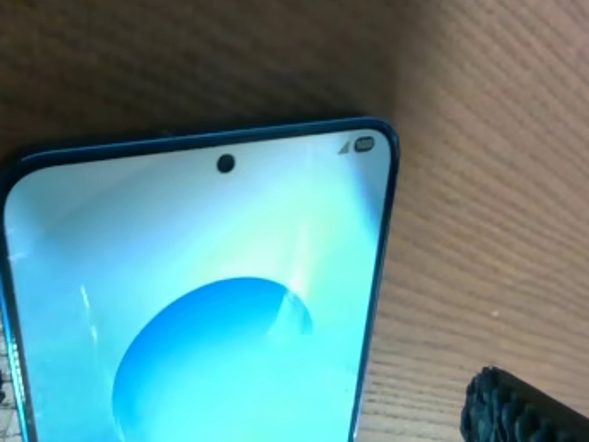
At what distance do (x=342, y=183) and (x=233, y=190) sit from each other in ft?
0.075

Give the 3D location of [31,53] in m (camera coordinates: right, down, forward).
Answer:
(-0.039, -0.025, 0.077)

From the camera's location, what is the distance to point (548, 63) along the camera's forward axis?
0.142 m

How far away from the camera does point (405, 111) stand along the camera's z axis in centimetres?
12.2

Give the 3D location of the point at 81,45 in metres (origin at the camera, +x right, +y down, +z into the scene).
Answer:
(-0.032, -0.027, 0.080)

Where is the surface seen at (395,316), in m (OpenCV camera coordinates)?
(0.026, 0.025, 0.149)

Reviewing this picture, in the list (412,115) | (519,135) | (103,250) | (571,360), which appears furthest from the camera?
(571,360)

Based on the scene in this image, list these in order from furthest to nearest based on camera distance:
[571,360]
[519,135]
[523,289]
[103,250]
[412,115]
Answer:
[571,360], [523,289], [519,135], [412,115], [103,250]

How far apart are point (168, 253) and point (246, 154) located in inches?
0.84

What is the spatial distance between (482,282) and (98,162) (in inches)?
4.71

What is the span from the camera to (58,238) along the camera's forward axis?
0.267 ft

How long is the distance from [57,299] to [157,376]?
0.026 m

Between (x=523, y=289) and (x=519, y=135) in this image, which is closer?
(x=519, y=135)

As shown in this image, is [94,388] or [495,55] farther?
[495,55]

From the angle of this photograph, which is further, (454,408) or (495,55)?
(454,408)

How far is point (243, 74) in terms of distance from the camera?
0.319 ft

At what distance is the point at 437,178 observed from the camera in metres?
0.136

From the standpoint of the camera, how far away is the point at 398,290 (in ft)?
0.475

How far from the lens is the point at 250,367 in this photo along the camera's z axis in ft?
0.371

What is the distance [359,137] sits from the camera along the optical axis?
104mm

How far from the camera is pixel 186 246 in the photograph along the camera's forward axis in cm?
9.3

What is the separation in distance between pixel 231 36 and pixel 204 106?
13 mm

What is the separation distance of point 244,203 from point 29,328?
0.134ft
